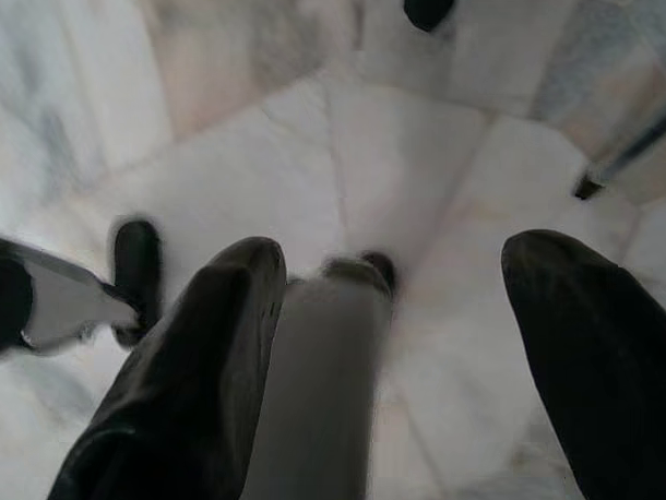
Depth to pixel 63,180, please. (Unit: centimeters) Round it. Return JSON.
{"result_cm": 67}

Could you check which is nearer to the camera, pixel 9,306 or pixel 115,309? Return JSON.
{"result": "pixel 9,306"}

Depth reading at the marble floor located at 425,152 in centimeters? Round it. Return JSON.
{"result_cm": 60}

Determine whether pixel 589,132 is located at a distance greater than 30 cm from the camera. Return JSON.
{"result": true}

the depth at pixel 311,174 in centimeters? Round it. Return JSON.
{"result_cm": 62}

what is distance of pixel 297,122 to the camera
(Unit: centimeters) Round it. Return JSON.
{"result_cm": 62}

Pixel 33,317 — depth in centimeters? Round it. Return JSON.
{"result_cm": 39}

